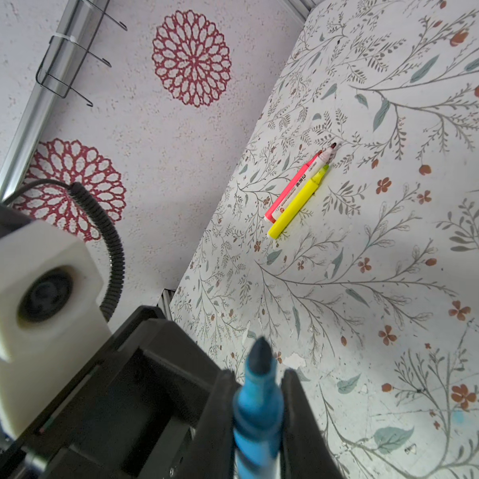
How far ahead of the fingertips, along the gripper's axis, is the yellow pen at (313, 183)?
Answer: ~27.4 centimetres
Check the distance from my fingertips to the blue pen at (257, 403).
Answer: ~2.8 centimetres
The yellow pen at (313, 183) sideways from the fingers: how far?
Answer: 7.5 centimetres right
